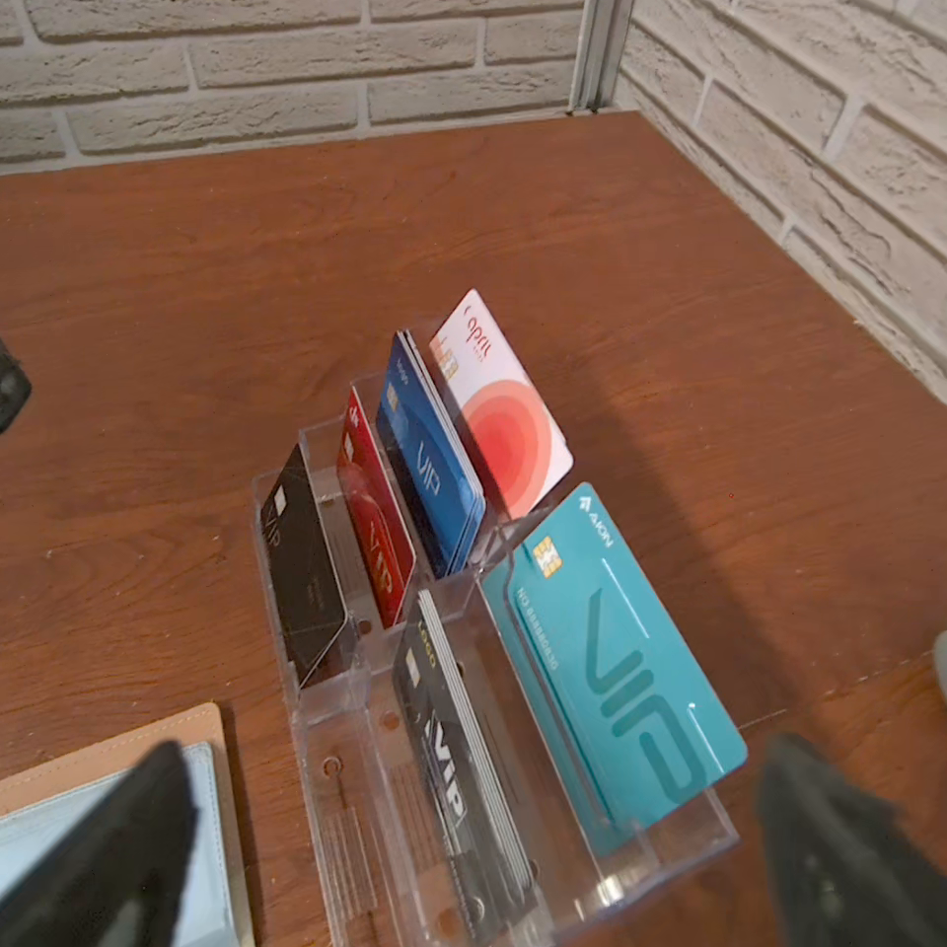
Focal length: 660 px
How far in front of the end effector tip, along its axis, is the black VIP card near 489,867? 5.0 cm
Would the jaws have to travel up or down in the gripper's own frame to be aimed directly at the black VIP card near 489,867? down
